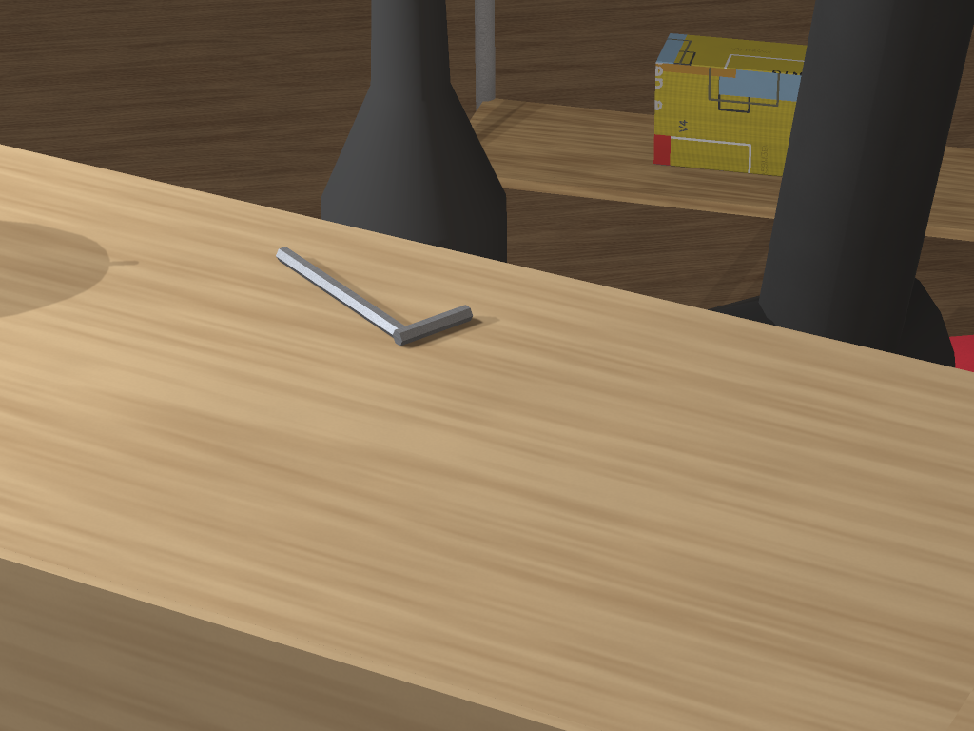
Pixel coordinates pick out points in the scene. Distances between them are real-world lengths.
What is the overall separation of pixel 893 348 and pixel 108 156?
248.3cm

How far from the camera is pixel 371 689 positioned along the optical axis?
0.727 m

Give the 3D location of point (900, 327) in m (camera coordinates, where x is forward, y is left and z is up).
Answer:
(1.200, -0.170, 0.015)

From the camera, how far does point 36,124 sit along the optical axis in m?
3.678

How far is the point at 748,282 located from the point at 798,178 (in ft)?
7.028

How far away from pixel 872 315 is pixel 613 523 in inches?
16.60

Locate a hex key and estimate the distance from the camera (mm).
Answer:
(370, 309), 879 mm

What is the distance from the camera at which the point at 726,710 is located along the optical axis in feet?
2.324

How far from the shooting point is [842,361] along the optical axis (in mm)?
858

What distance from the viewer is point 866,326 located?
1.183 m

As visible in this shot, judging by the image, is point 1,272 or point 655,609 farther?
point 1,272

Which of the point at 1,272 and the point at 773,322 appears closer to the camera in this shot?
the point at 1,272

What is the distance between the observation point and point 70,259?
91.9 centimetres

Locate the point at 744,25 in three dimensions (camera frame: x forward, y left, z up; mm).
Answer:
(3935, -348, 460)

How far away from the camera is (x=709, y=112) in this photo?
2383 mm

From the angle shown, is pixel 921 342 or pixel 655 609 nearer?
pixel 655 609

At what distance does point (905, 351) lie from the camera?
1211mm

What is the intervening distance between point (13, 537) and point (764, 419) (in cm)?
21.4
